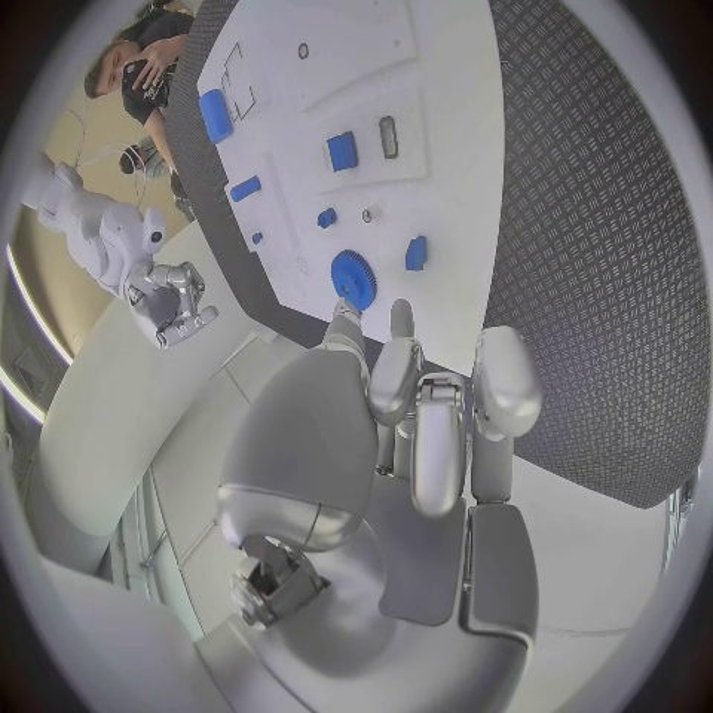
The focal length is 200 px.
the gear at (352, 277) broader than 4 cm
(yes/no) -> yes
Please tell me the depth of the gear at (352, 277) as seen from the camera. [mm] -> 213 mm
